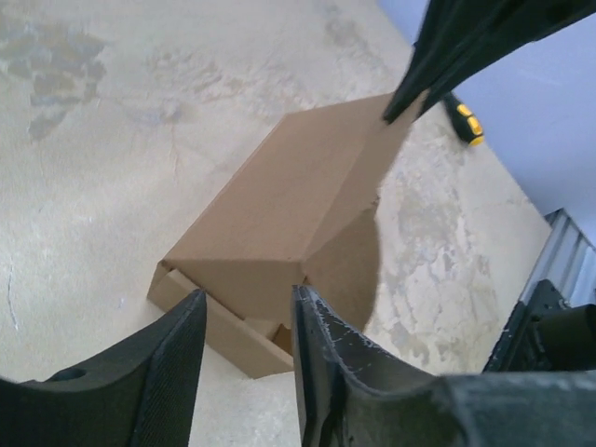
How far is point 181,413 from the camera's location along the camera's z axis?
0.10 meters

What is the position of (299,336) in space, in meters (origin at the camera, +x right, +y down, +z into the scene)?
(0.000, 0.035, 0.123)

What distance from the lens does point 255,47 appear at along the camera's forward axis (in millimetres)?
430

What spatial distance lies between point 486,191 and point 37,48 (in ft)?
1.78

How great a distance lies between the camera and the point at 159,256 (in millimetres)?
269

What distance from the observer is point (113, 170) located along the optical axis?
10.91 inches

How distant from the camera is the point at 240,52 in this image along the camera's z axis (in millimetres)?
411

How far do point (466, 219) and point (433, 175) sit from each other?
0.221 ft

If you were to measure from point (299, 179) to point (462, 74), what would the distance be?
0.313ft

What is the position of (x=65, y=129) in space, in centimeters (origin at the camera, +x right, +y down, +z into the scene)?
(-16.3, -6.6, 27.0)

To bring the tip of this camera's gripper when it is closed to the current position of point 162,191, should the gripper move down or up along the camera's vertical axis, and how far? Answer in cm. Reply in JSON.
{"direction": "up", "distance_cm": 4.9}

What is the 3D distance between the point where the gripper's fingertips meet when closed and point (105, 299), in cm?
13.8

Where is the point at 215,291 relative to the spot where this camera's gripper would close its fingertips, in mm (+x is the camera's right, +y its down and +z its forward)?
(-29, 11, 68)

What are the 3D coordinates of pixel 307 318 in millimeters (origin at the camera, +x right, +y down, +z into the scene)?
(3, 26, 111)

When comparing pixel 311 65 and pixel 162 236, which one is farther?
pixel 311 65

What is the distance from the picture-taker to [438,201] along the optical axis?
49.0cm

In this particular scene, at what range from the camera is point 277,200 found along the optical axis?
221mm

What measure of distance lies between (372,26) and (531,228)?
37.8 cm

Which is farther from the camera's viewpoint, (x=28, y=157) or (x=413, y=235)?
(x=413, y=235)

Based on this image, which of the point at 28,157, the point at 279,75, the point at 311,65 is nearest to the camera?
the point at 28,157

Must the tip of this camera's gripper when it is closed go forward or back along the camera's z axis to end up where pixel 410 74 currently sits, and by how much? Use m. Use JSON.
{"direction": "forward", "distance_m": 0.060}

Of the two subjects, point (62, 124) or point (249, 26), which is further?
point (249, 26)

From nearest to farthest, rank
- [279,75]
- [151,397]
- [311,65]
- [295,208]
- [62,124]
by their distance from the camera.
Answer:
[151,397], [295,208], [62,124], [279,75], [311,65]

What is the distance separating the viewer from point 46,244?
23.2 centimetres

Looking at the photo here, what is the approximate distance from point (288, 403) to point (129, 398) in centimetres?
23.5

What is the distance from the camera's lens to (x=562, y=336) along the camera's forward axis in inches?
16.51

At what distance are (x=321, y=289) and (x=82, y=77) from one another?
25.4 centimetres
